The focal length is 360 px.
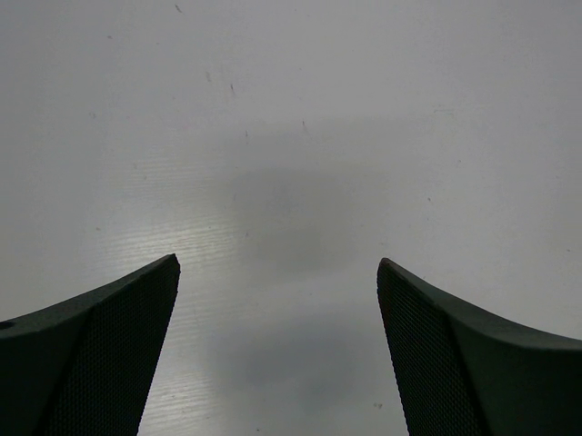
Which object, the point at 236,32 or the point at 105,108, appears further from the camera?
the point at 236,32

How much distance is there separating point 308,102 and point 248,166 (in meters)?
0.10

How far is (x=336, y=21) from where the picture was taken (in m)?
0.42

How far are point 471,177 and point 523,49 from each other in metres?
0.20

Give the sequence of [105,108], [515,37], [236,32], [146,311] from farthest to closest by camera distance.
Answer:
[515,37]
[236,32]
[105,108]
[146,311]

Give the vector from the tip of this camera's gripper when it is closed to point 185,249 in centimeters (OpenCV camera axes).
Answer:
(-9.6, 1.1, 19.7)

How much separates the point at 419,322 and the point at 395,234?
295mm

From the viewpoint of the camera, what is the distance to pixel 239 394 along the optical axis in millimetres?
330

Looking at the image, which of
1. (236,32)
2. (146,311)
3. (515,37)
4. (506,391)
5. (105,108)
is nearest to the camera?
(506,391)

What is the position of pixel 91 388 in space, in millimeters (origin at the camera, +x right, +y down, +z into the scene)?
(-48, 41, 86)

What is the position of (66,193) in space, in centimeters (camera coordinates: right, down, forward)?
(-21.4, -2.6, 33.8)

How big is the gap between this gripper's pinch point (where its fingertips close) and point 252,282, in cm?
20.8

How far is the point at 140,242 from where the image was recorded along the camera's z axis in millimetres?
341

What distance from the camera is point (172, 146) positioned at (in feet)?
1.19

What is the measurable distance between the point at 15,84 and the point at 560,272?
2.033ft

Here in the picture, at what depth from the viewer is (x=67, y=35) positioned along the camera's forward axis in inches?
14.43

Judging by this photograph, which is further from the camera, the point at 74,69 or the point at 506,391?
the point at 74,69

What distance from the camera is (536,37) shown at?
46.5cm

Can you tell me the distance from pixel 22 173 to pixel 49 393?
0.34 meters

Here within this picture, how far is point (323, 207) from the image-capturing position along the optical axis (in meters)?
0.38

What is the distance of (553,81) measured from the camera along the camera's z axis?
17.95 inches

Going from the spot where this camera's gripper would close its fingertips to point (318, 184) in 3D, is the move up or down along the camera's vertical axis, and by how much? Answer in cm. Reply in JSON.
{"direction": "up", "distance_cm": 5.5}

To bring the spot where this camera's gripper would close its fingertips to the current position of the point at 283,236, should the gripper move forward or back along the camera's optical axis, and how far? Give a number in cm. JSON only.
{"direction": "forward", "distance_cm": 21.4}

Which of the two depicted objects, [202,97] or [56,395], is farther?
[202,97]

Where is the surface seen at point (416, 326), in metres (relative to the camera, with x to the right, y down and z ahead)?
(0.036, 0.030, 0.100)

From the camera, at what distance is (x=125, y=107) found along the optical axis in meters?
0.36

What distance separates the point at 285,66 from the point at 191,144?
5.52 inches
